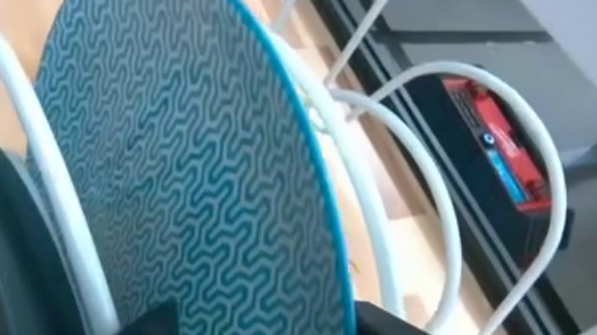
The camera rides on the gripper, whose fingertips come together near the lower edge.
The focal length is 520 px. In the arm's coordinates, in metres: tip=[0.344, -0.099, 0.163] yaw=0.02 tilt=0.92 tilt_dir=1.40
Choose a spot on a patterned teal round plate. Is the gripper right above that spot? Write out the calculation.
Patterned teal round plate: at (185, 227)
Spot straight below the gripper: (282, 326)
Offset right in the picture ≈ -0.023 m
Offset up in the picture ≈ 0.017 m
Picture right, in the arm's axes = (cos(yaw), sin(yaw)) = (cos(0.02), sin(0.02)) = (1.000, 0.020)
Picture up, in the arm's axes = (-sin(yaw), cos(yaw)) = (-0.020, 1.000)
Move = offset right * picture right + offset up * picture up = -0.023 * (1.000, 0.020) + 0.017 * (-0.020, 1.000) = (-0.023, 0.017) m
New position = tip + move = (0.344, -0.099) + (-0.023, 0.017) = (0.321, -0.082) m
Length of the move = sqrt((-0.023)^2 + 0.017^2) = 0.029 m
Lined up (within 0.02 m)? 0.029 >= 0.02, so no
